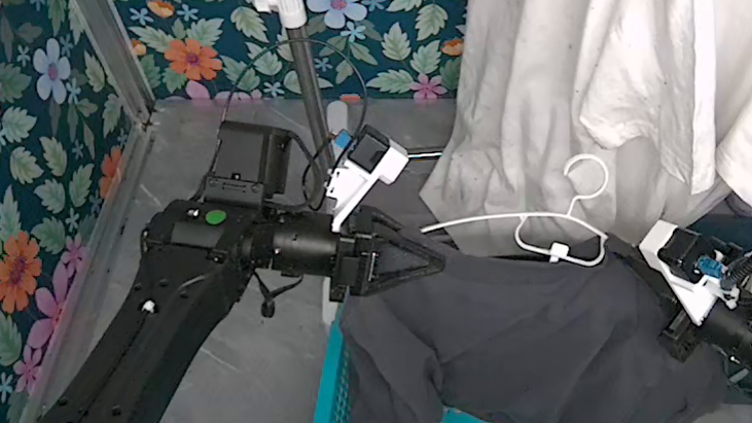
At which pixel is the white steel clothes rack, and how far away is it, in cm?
(279, 4), 77.8 cm
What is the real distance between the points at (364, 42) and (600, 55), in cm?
55.0
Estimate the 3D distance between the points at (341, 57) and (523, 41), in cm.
45.1
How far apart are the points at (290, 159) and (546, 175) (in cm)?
34.5
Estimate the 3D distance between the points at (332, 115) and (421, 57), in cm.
16.9
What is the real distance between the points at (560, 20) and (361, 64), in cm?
49.0
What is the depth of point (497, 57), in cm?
92.6
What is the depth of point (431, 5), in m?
1.127
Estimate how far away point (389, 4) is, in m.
1.124
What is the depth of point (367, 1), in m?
1.117
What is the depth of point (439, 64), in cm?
121.0
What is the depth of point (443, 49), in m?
1.186
